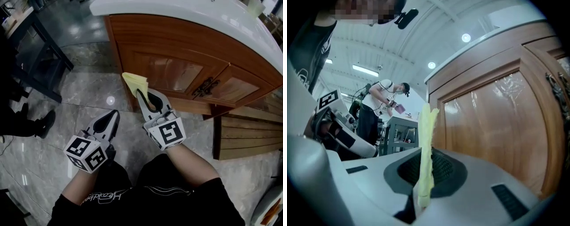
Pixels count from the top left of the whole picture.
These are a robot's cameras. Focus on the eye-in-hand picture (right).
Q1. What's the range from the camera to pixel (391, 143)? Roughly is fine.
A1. It's 65 centimeters away.

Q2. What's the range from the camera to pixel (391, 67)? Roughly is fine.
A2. It's 210 centimeters away.

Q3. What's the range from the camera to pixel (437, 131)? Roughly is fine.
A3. It's 15 centimeters away.

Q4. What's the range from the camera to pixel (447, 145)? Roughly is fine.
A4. It's 12 centimeters away.

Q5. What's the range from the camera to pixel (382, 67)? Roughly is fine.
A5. It's 173 centimeters away.

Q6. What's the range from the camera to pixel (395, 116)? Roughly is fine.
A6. It's 75 centimeters away.

